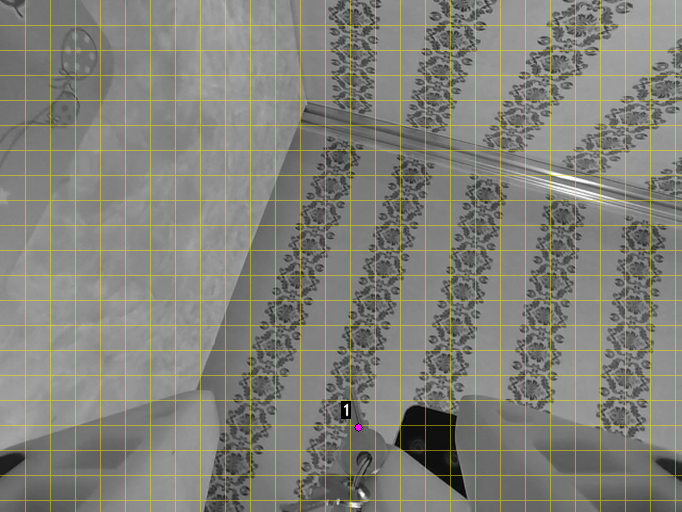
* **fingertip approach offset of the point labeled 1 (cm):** 2
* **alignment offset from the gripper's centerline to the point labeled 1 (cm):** 1 to the right, 3 down
